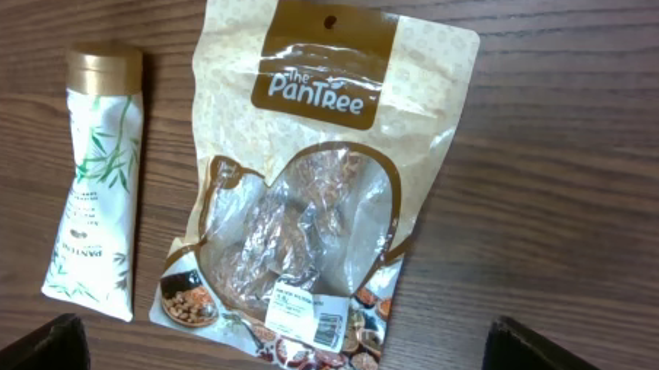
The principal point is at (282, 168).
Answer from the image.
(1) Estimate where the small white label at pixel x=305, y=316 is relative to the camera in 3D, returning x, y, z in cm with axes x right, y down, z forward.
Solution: (1.4, 9.1, 28.8)
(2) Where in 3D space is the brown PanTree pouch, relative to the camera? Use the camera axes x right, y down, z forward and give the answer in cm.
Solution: (2.9, -4.8, 26.1)
